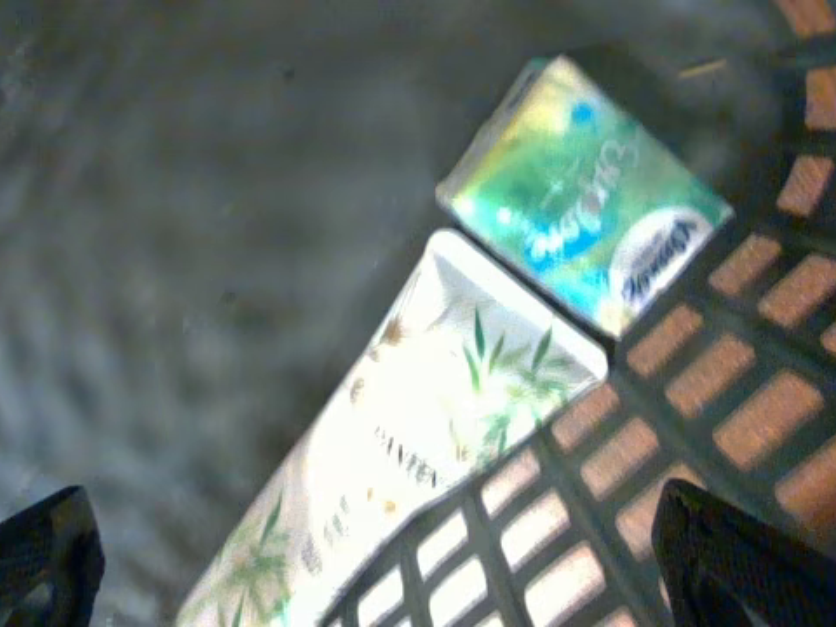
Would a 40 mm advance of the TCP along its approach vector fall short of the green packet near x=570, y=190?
Yes
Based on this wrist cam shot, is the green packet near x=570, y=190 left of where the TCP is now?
No
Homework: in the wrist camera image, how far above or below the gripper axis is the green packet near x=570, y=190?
Move 33 mm up.
